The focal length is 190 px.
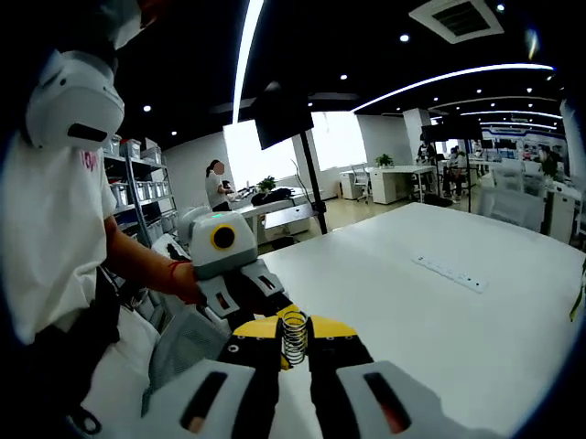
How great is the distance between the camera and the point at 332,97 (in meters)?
3.930

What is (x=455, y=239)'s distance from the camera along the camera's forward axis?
57.0 cm

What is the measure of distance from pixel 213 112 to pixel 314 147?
274.8 cm

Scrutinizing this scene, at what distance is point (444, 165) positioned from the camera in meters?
3.325

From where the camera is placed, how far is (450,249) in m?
0.525

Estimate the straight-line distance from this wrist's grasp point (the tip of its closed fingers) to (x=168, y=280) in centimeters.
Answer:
23.0

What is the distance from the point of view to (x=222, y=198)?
2655mm

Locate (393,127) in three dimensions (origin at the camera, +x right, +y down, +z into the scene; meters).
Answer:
(3.278, -3.370, 5.304)

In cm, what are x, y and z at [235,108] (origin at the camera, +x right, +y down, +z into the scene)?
(-114.7, -225.5, 303.3)

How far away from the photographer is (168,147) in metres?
3.862

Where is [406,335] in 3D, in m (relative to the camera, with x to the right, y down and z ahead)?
(0.225, 0.222, 0.304)

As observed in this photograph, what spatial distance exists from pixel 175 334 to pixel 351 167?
5.132m

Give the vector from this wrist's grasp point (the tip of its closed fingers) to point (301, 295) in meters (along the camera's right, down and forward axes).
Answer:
(0.012, 0.136, 0.406)

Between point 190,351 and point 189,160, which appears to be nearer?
point 190,351

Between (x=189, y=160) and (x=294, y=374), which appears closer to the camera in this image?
(x=294, y=374)

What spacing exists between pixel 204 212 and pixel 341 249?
624 mm

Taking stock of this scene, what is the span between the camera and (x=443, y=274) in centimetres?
42.6

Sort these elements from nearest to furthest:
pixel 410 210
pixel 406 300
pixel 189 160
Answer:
1. pixel 406 300
2. pixel 410 210
3. pixel 189 160

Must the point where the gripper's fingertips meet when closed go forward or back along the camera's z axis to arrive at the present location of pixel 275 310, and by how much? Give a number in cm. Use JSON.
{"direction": "forward", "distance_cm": 2.9}

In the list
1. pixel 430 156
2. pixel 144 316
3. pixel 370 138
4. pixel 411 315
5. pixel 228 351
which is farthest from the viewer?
pixel 370 138

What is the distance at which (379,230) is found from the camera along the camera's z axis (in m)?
0.835

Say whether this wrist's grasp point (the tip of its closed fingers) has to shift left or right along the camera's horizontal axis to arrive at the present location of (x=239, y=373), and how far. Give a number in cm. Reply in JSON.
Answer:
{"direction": "left", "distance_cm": 2.3}

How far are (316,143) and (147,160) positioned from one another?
412.0 cm

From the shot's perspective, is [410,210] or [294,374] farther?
[410,210]

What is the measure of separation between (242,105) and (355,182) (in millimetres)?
3271

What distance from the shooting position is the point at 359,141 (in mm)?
5136

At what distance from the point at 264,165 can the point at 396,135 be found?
15.034 ft
